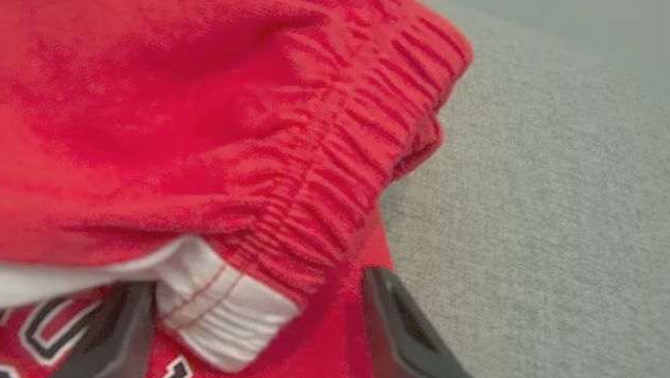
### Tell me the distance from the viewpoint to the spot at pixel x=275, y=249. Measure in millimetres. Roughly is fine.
97 millimeters from the camera.

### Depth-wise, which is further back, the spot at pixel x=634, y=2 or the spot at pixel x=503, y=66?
I think the spot at pixel x=634, y=2.

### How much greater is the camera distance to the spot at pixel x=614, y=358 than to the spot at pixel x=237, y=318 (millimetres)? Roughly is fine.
45 millimeters.

